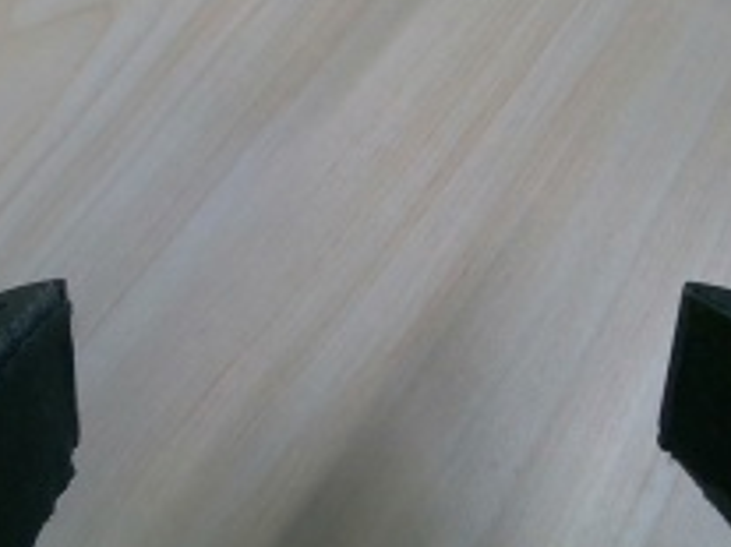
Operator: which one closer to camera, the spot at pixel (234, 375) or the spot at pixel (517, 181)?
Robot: Should be the spot at pixel (234, 375).
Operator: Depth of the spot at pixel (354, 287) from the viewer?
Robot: Estimated at 15.9 centimeters.
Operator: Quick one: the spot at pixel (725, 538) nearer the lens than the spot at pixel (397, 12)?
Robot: Yep.
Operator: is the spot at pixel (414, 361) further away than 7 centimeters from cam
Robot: Yep.
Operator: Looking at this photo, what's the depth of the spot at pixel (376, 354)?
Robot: About 15.4 centimeters from the camera.
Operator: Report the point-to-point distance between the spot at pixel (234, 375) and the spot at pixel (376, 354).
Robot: I'd say 2.8 centimeters.
